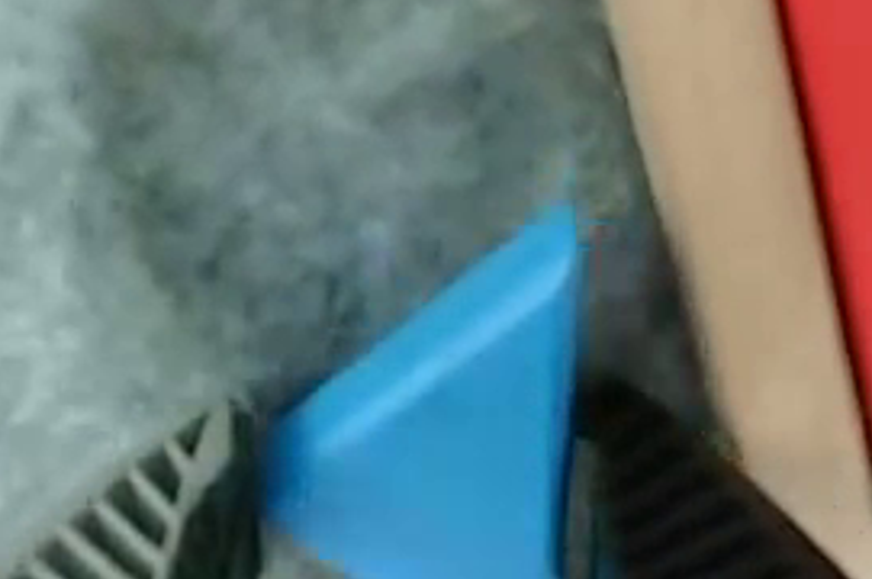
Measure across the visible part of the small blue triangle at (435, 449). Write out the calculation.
Real size ~ 2.5 cm
Edge pixels: (269, 439), (568, 457)
Apparent size = sqrt((568 - 269)**2 + (457 - 439)**2) = 300 px
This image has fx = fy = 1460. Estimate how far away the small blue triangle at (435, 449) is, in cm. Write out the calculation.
Depth = focal length * real size / apparent size = 1460 * 2.5 / 300 = 12.2 cm
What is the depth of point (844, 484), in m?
0.121
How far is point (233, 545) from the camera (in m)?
0.113
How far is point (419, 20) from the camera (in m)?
0.107
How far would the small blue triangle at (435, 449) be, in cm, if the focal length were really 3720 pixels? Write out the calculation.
Depth = focal length * real size / apparent size = 3720 * 2.5 / 300 = 31.0 cm
